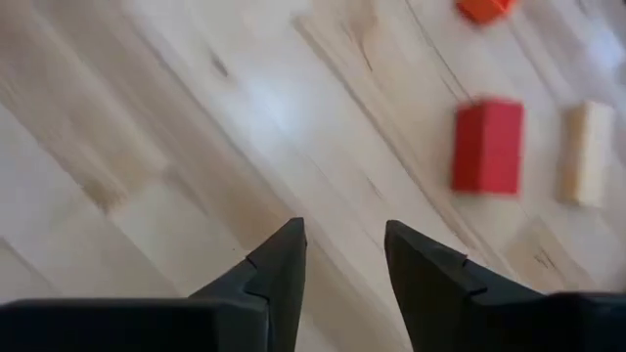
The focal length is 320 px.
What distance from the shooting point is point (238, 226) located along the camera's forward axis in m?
0.19

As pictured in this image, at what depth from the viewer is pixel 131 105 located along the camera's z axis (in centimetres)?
18.0

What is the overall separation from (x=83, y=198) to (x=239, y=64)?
116 mm

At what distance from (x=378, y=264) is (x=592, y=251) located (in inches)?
6.92

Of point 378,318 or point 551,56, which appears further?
point 551,56

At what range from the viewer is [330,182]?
0.665 ft

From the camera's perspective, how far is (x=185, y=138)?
0.19 meters

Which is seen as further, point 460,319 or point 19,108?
point 19,108

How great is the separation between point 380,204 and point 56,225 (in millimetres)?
187

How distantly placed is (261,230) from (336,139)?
74mm

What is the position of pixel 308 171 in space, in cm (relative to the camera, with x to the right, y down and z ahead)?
(-0.7, -0.4, 20.0)

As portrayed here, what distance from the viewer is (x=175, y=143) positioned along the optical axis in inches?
7.26

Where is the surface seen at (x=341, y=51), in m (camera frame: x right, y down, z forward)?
(0.014, -0.082, 0.207)

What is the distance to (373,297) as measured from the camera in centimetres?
20.6

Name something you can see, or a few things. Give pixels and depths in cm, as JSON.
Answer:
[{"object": "tan block", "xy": [586, 153], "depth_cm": 23.0}, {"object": "red block", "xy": [486, 145], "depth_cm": 19.4}]

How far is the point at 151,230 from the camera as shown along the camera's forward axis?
0.591ft

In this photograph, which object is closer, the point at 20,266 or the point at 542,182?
the point at 20,266

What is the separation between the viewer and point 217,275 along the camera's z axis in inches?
7.36
